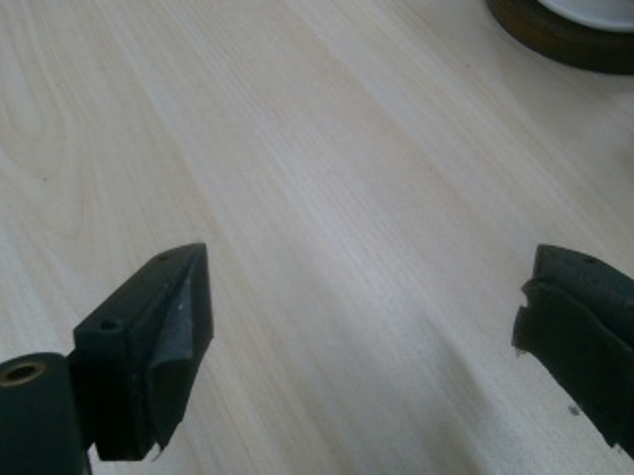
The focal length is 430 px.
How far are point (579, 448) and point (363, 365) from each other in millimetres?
63

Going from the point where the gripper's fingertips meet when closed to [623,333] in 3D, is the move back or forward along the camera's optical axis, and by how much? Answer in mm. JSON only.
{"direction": "back", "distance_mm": 45}

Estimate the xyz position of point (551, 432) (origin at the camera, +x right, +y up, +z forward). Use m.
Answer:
(0.066, -0.055, 0.118)

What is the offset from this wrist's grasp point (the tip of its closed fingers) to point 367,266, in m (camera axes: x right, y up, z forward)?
(0.005, -0.003, 0.033)

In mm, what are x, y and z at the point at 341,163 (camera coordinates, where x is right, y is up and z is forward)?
(10, 28, 165)

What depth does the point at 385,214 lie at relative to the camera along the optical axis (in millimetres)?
154

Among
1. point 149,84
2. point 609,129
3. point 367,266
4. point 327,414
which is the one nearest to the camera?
point 327,414

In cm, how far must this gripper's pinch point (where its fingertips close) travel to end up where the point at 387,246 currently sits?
3.8

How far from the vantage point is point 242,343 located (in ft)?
0.443

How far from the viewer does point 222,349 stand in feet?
0.441

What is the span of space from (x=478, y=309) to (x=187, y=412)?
9.4 centimetres

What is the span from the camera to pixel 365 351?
13.2 cm

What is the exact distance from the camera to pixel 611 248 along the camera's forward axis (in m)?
0.143

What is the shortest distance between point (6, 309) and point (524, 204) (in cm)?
18.1

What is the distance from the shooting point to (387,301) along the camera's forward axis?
5.46 inches

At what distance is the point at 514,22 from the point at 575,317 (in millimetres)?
165

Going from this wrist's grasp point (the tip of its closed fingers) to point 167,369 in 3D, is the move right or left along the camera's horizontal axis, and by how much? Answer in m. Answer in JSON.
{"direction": "left", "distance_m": 0.037}

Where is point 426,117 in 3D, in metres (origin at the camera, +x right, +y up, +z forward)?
(0.045, 0.049, 0.174)

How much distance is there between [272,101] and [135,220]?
7.3cm

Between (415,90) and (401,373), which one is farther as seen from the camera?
(415,90)

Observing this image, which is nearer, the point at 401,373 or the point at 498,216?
the point at 401,373

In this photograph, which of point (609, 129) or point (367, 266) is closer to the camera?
point (367, 266)

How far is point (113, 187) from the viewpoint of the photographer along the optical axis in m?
0.165

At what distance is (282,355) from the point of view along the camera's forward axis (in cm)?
13.2

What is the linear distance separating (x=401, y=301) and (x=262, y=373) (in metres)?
0.049

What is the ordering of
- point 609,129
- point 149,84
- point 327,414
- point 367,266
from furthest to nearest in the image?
point 149,84
point 609,129
point 367,266
point 327,414

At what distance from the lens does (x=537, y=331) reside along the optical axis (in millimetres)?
89
